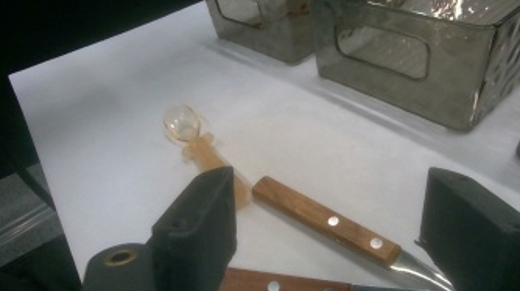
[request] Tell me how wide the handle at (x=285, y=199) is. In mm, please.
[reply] About 14 millimeters.
